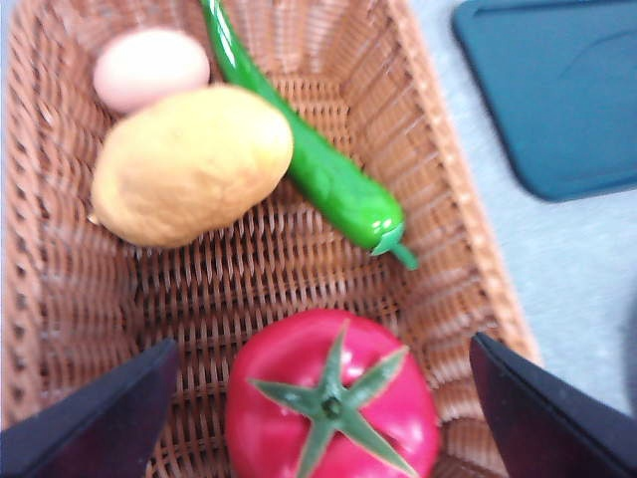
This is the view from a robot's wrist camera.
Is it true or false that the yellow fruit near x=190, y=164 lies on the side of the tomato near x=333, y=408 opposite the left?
false
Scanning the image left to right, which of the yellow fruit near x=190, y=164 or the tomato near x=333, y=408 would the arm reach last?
the tomato
